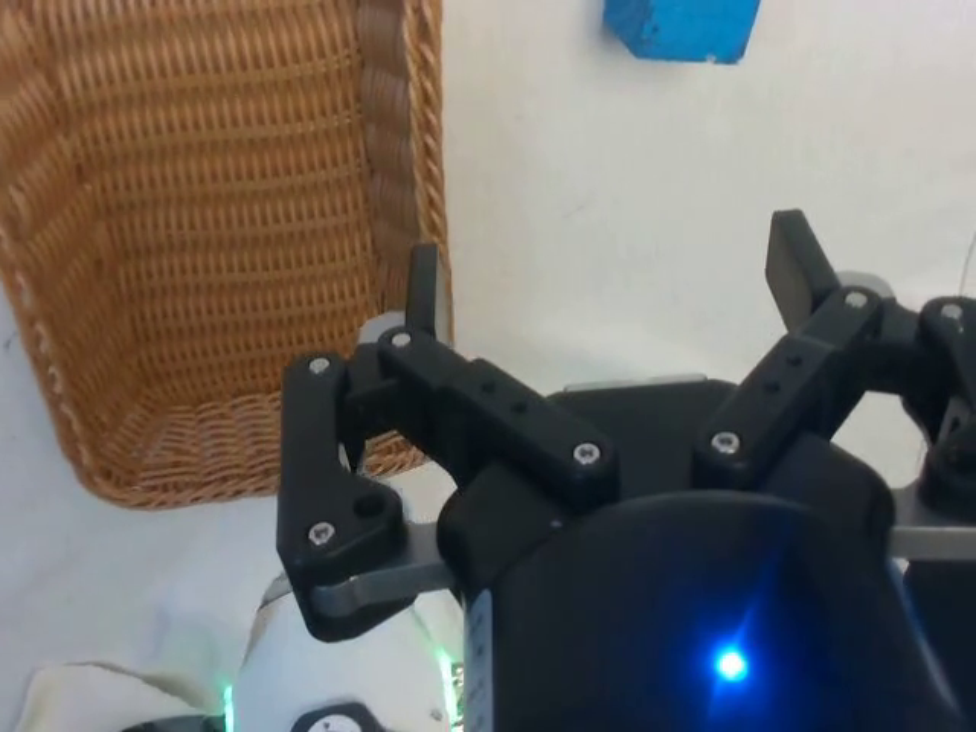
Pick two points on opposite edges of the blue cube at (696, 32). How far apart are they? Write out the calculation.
Real size ≈ 5.9 cm
Opposite edges: (613, 32), (751, 32)
Size in pixels = 751 − 613 = 138 px
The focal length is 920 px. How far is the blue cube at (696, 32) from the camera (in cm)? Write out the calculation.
Depth = focal length × real size / size in pixels = 920 × 5.9 / 138 = 39.3 cm
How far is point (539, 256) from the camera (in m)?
0.509
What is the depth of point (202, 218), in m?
0.438
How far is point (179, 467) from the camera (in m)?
0.491
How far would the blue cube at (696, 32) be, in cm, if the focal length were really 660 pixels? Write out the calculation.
Depth = focal length × real size / size in pixels = 660 × 5.9 / 138 = 28.2 cm
